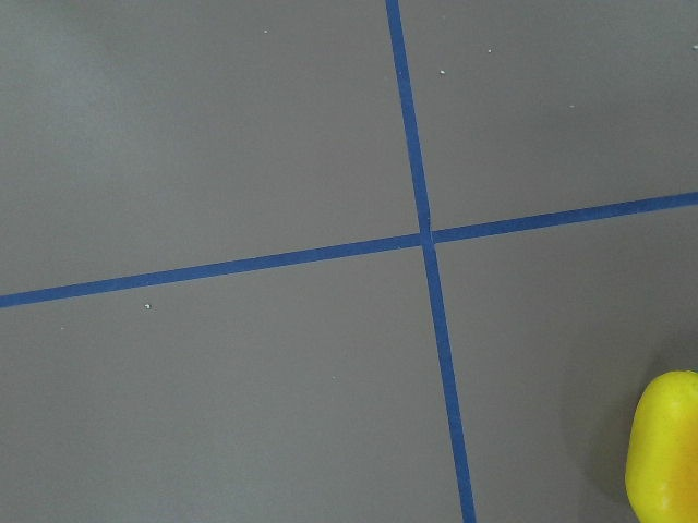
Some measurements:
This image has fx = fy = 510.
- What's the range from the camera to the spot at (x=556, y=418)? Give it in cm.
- Approximately 39.1 centimetres.
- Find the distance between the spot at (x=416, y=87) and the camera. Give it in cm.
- Estimated at 40.3 centimetres.
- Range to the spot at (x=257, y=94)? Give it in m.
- 0.413 metres, roughly.
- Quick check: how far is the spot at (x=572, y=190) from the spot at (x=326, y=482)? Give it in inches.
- It comes to 11.9 inches.
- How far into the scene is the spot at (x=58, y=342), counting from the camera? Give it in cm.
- I'd say 42.6 centimetres.
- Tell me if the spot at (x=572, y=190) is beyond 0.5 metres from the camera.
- no
